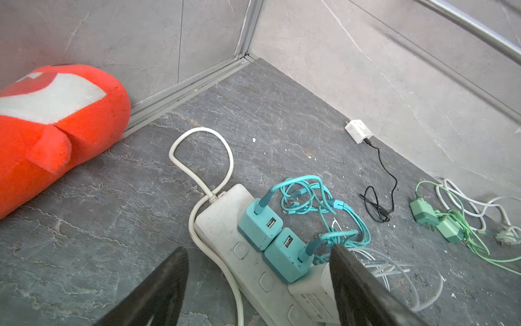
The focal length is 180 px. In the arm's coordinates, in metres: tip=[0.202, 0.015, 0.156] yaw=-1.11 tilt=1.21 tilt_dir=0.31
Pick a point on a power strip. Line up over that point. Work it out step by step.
Power strip: pixel (263, 288)
Where the gripper would land: (208, 294)
Gap right in the picture ≈ 0.052 m
Gap up in the picture ≈ 0.004 m
Picture right, in the arm's axes = (cos(yaw), sin(yaw)) = (cos(-1.11), sin(-1.11)) = (0.445, -0.896)
Picture up, in the arm's axes = (-sin(yaw), cos(yaw)) = (0.896, 0.445)
Move = gap right * picture right + gap up * picture up = 0.052 * (0.445, -0.896) + 0.004 * (0.896, 0.445) = (0.027, -0.045) m
Target = tip + move = (0.202, 0.015) + (0.027, -0.045) = (0.229, -0.030) m
Length of the move = sqrt(0.027^2 + (-0.045)^2) = 0.052 m
Lined up to begin with (within 0.02 m)? 0.052 >= 0.02, so no
